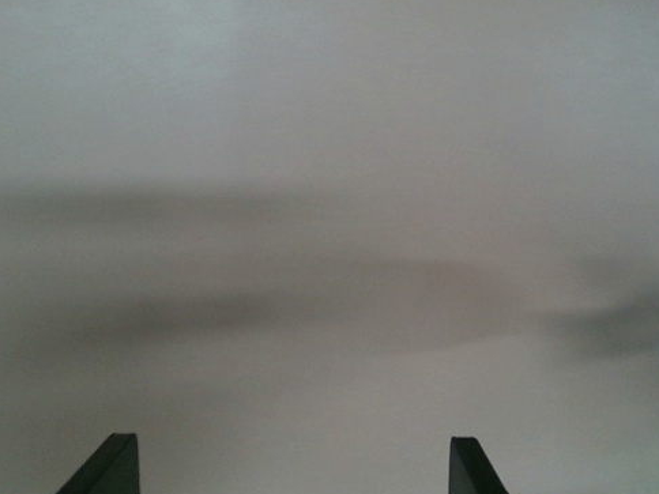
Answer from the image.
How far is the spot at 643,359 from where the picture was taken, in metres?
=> about 0.651 m
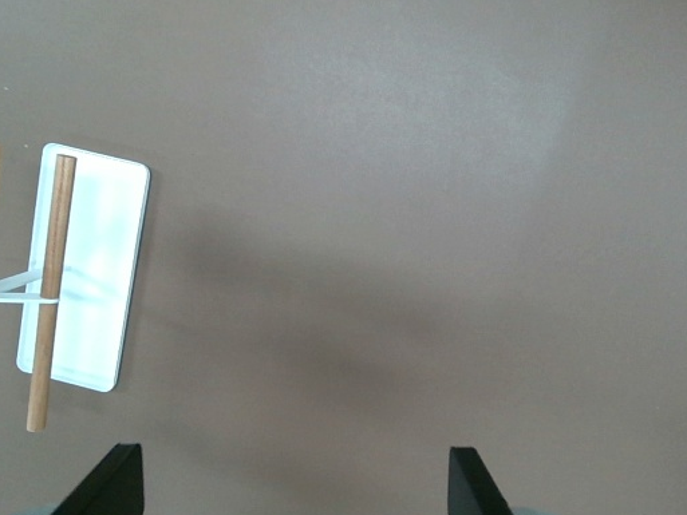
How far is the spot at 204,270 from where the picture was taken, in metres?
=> about 0.511 m
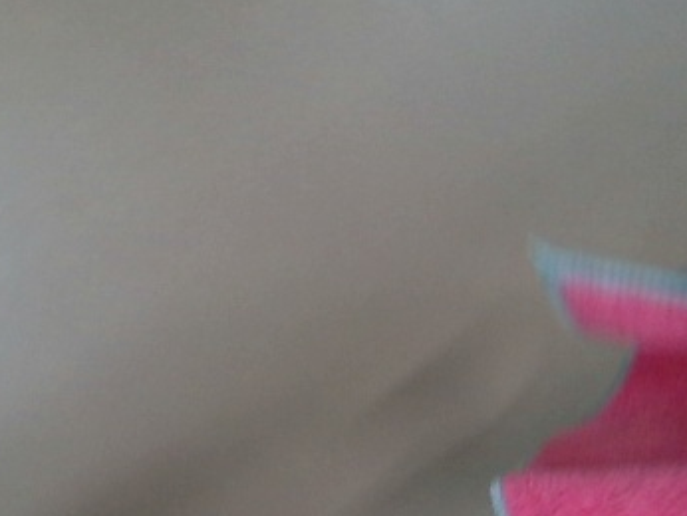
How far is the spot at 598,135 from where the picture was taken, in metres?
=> about 0.554 m
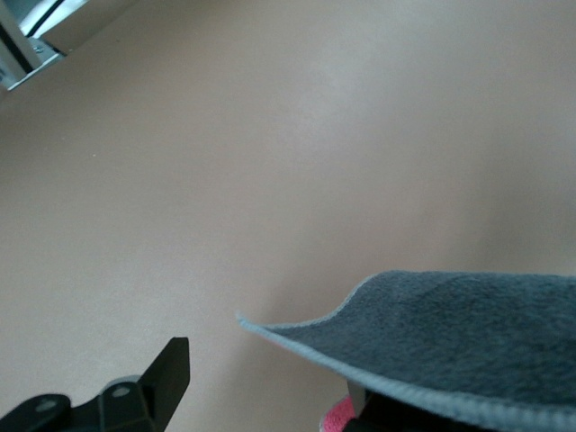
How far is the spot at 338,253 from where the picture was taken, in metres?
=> about 0.421 m
